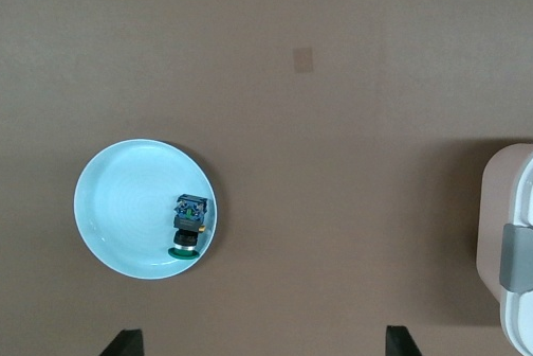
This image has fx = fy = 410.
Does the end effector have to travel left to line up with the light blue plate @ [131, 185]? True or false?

true

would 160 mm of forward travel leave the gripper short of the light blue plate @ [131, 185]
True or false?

true

